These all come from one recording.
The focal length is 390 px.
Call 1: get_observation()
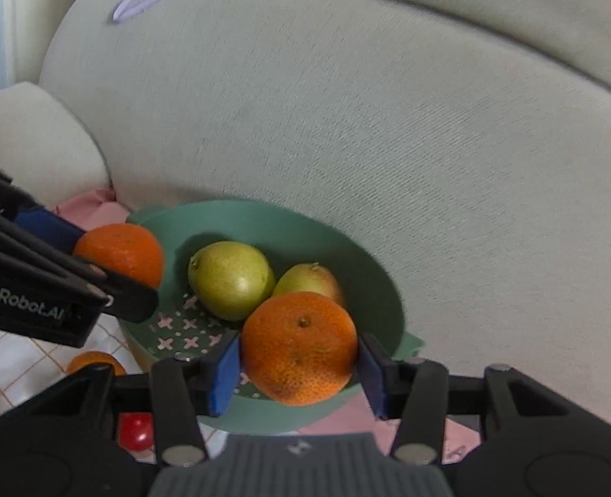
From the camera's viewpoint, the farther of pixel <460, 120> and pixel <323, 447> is pixel <460, 120>.
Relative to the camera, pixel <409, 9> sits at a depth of 12 inches.
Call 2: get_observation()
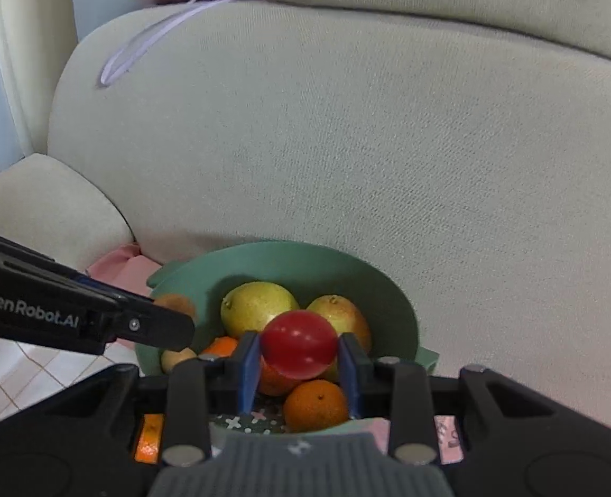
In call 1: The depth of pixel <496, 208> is 11 inches.
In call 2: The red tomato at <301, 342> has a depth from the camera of 5 inches.
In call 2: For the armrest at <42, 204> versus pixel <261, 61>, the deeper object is the armrest at <42, 204>.
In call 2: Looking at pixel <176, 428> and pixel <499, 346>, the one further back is pixel <499, 346>.
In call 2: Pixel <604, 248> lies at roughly 9 inches from the camera.
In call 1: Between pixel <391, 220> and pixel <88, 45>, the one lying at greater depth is pixel <88, 45>.
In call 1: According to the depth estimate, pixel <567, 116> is 10 inches from the camera.
